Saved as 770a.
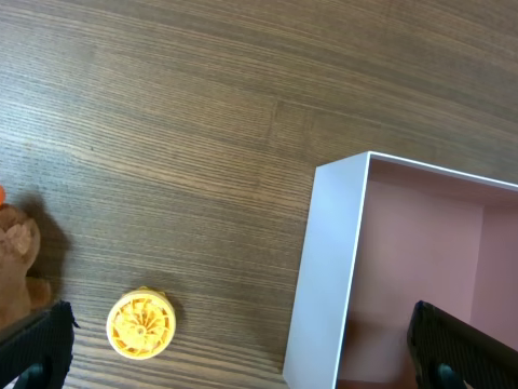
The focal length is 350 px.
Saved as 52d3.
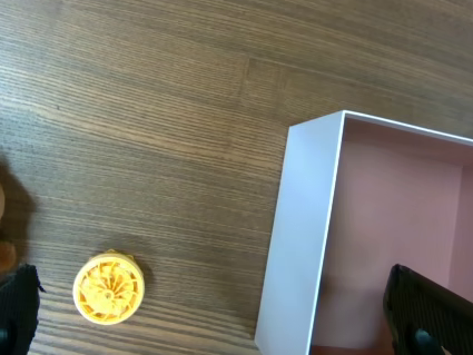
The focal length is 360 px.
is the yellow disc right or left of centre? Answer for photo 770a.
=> left
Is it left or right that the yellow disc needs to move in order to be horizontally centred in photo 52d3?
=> right
